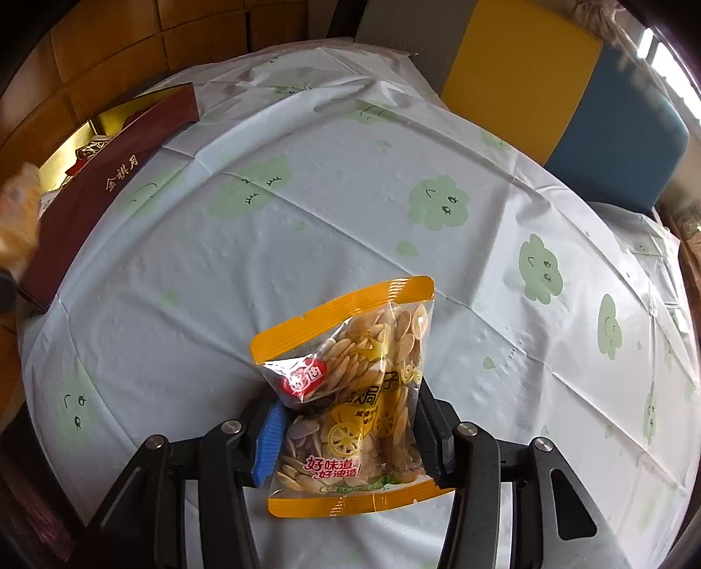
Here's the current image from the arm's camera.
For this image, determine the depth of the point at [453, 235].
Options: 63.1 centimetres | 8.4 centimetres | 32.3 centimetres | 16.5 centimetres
16.5 centimetres
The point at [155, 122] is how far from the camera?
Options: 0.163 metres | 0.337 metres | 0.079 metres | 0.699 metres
0.163 metres
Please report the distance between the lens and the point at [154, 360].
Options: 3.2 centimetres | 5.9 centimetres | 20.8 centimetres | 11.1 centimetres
11.1 centimetres
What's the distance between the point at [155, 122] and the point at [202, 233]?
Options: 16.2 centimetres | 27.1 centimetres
16.2 centimetres
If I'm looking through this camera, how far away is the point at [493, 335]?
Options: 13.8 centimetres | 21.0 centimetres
13.8 centimetres
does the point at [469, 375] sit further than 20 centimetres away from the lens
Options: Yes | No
No
